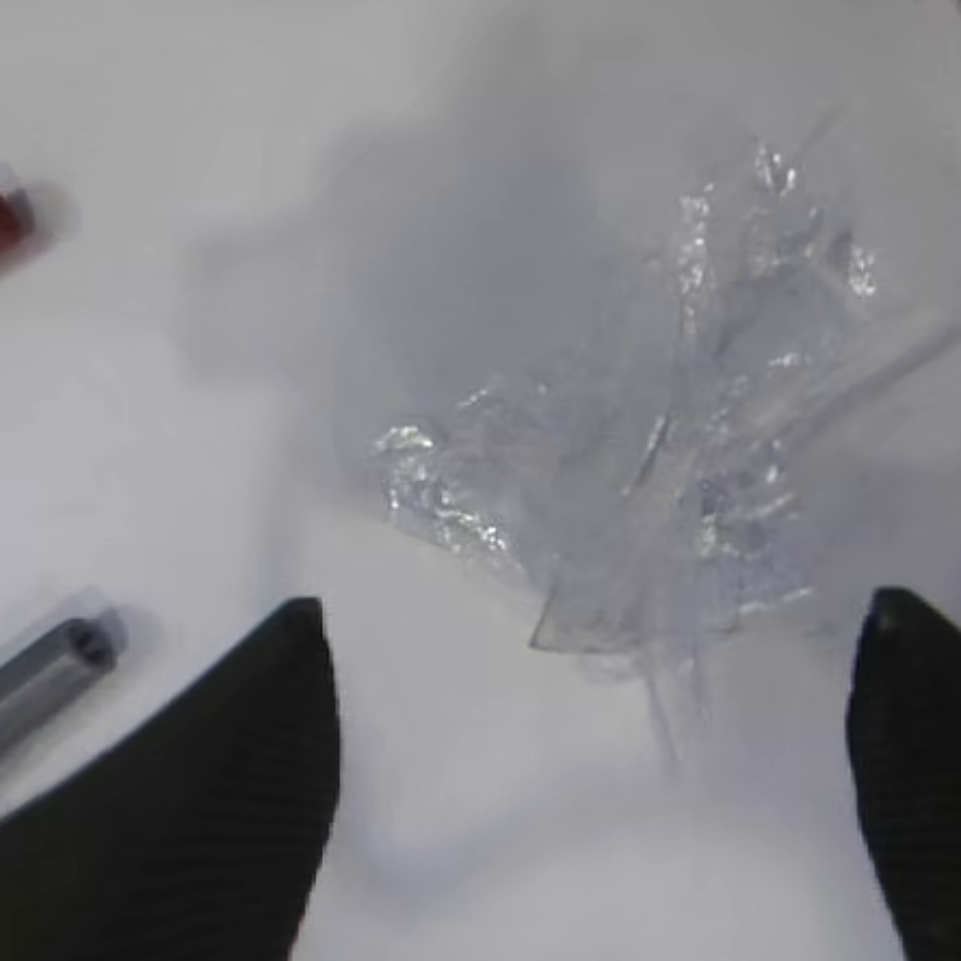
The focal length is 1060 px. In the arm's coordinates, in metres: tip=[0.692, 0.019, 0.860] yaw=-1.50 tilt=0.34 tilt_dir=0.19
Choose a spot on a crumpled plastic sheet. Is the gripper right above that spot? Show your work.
Crumpled plastic sheet: at (659, 464)
Where the gripper would land: (594, 517)
Error right in the image ≈ 0.011 m
Error up in the image ≈ 0.009 m
Image right, in the arm's axes = (cos(yaw), sin(yaw)) = (cos(-1.50), sin(-1.50)) = (0.071, -0.997)
Image up, in the arm's axes = (-sin(yaw), cos(yaw)) = (0.997, 0.071)
Move = error right × image right + error up × image up = 0.011 × (0.071, -0.997) + 0.009 × (0.997, 0.071) = (0.010, -0.010) m
Target = tip + move = (0.692, 0.019) + (0.010, -0.010) = (0.702, 0.009) m
Length of the move = √(0.010² + (-0.010)²) = 0.014 m
Lined up (within 0.02 m)? 0.014 < 0.02, so yes
